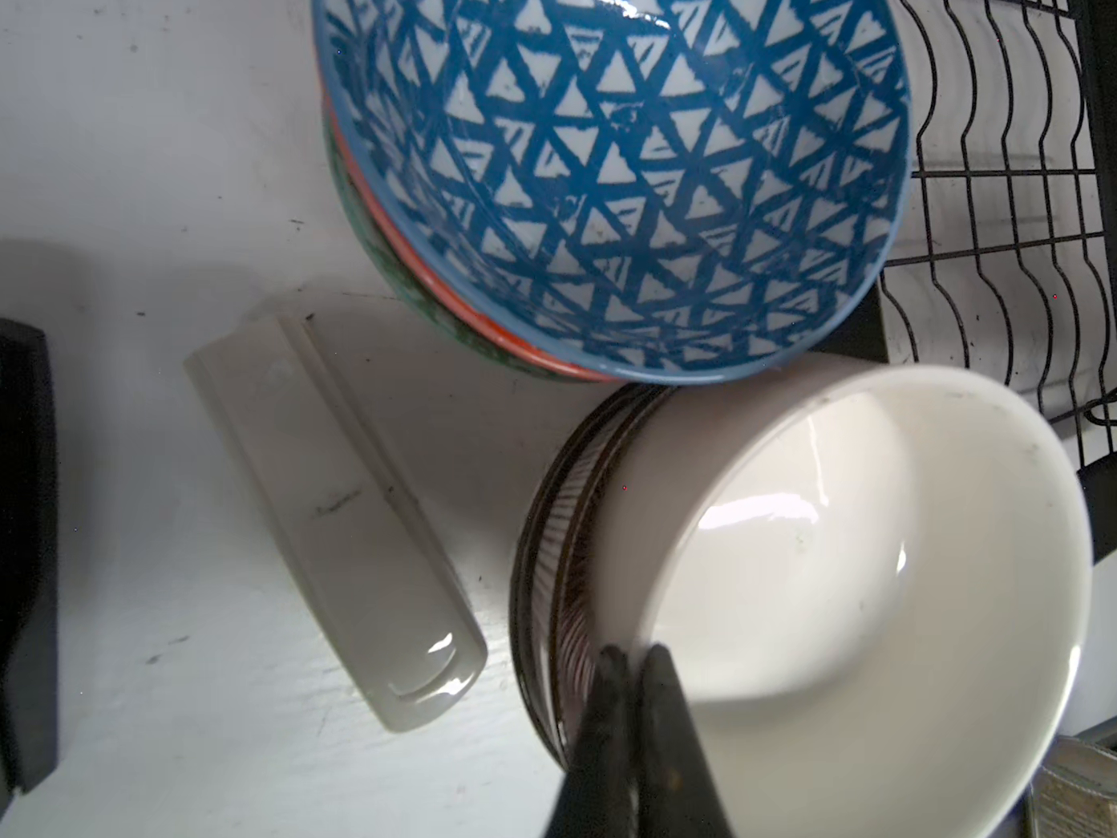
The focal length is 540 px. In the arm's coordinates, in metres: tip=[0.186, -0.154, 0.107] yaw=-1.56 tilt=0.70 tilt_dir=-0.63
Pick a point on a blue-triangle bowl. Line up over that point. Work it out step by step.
Blue-triangle bowl: pixel (613, 141)
Going straight down, the gripper lands at: (571, 621)
Gap right in the picture ≈ 0.017 m
Gap up in the picture ≈ 0.110 m
Picture right, in the arm's axes = (cos(yaw), sin(yaw)) = (cos(-1.56), sin(-1.56)) = (0.011, -1.000)
Picture up, in the arm's axes = (-sin(yaw), cos(yaw)) = (1.000, 0.011)
Move = gap right · picture right + gap up · picture up = 0.017 · (0.011, -1.000) + 0.110 · (1.000, 0.011) = (0.110, -0.016) m
Goal = tip + move = (0.186, -0.154) + (0.110, -0.016) = (0.296, -0.170) m
Length of the move = √(0.110² + (-0.016)²) = 0.111 m
Lined up to begin with (within 0.02 m)? 0.111 ≥ 0.02, so no
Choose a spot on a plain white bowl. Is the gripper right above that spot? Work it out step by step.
Plain white bowl: pixel (863, 558)
Going straight down, the gripper lands at: (571, 621)
Gap right in the picture ≈ 0.082 m
Gap up in the picture ≈ 0.003 m
Picture right, in the arm's axes = (cos(yaw), sin(yaw)) = (cos(-1.56), sin(-1.56)) = (0.011, -1.000)
Picture up, in the arm's axes = (-sin(yaw), cos(yaw)) = (1.000, 0.011)
Move = gap right · picture right + gap up · picture up = 0.082 · (0.011, -1.000) + 0.003 · (1.000, 0.011) = (0.004, -0.082) m
Goal = tip + move = (0.186, -0.154) + (0.004, -0.082) = (0.190, -0.236) m
Length of the move = √(0.004² + (-0.082)²) = 0.082 m
Lined up (within 0.02 m)? 0.082 ≥ 0.02, so no
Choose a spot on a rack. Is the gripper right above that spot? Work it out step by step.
Rack: pixel (1114, 141)
Going straight down, the gripper lands at: (571, 621)
Gap right in the picture ≈ 0.366 m
Gap up in the picture ≈ 0.192 m
Picture right, in the arm's axes = (cos(yaw), sin(yaw)) = (cos(-1.56), sin(-1.56)) = (0.011, -1.000)
Picture up, in the arm's axes = (-sin(yaw), cos(yaw)) = (1.000, 0.011)
Move = gap right · picture right + gap up · picture up = 0.366 · (0.011, -1.000) + 0.192 · (1.000, 0.011) = (0.196, -0.364) m
Goal = tip + move = (0.186, -0.154) + (0.196, -0.364) = (0.382, -0.518) m
Length of the move = √(0.196² + (-0.364)²) = 0.413 m
Lined up (within 0.02 m)? 0.413 ≥ 0.02, so no
